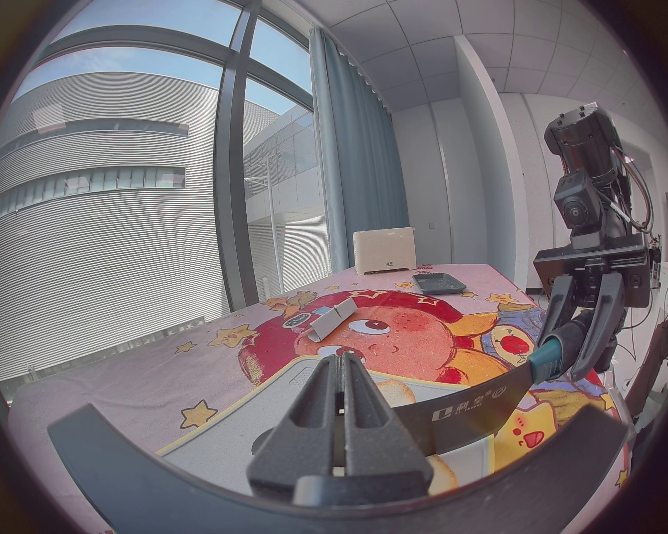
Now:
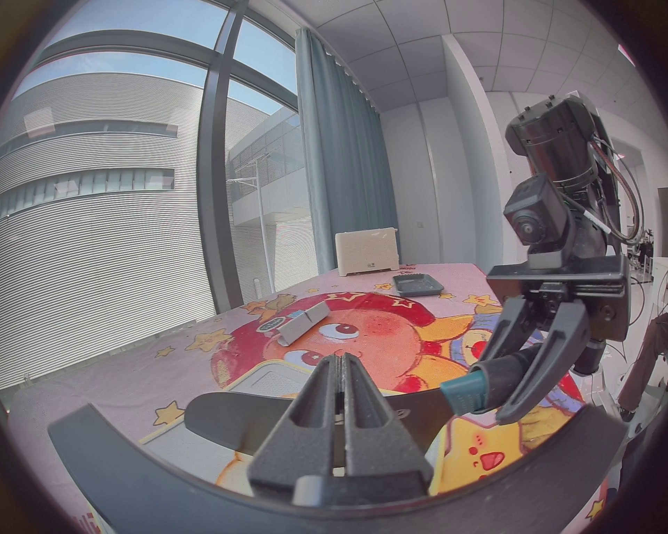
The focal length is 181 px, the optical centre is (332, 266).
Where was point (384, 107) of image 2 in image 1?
[396, 107]
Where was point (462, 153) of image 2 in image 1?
[474, 154]
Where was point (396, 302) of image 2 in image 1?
[420, 300]
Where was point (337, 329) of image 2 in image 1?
[367, 324]
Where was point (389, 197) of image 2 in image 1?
[401, 198]
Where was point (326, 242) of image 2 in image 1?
[341, 241]
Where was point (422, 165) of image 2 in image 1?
[434, 166]
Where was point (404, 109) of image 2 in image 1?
[416, 110]
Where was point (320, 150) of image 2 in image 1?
[336, 149]
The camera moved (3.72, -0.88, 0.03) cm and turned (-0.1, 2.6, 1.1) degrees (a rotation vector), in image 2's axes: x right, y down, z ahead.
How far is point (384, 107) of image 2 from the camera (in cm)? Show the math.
Match in image 1: (396, 107)
Lens distortion: too large to triangulate
Depth by eye ≈ 243.6 cm
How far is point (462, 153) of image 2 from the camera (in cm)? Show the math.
Match in image 1: (474, 154)
Lens distortion: too large to triangulate
Depth by eye ≈ 218.2 cm
